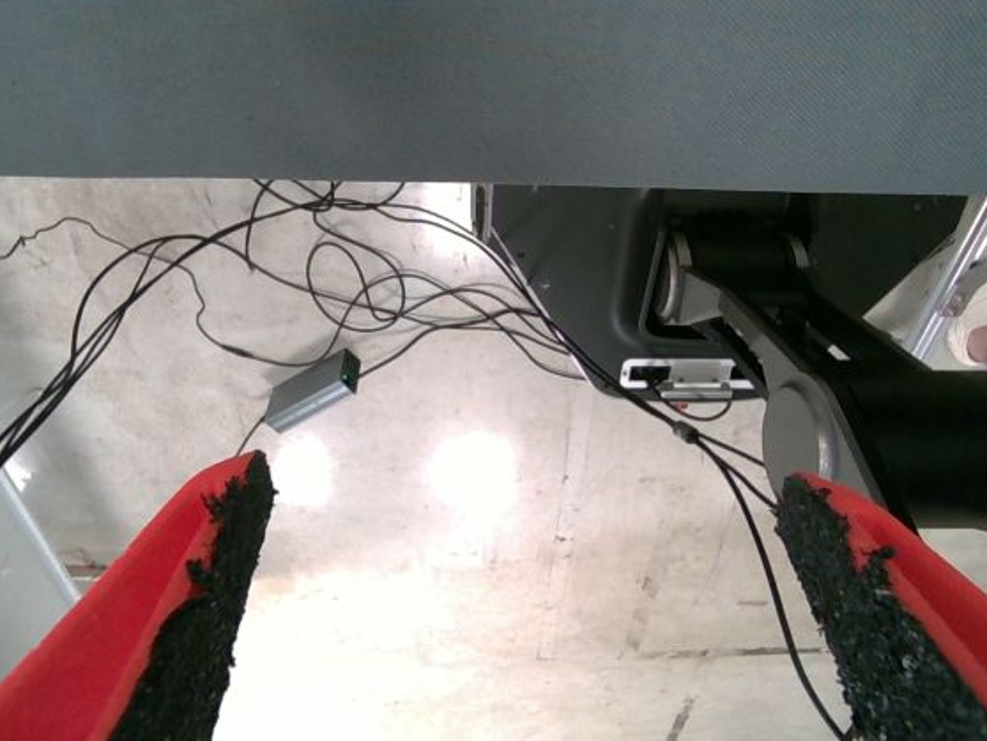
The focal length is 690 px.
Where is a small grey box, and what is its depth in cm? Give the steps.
Position in the image: (313, 395)
Opposite edges: (262, 418), (359, 364)
Apparent size = √((359 - 262)² + (418 - 364)²) = 111 px
True size ≈ 23.7 cm
Distance = focal length · true size / apparent size = 690 · 23.7 / 111 = 147.3 cm
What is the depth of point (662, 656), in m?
2.321
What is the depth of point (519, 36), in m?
0.185
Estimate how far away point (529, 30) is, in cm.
18.4
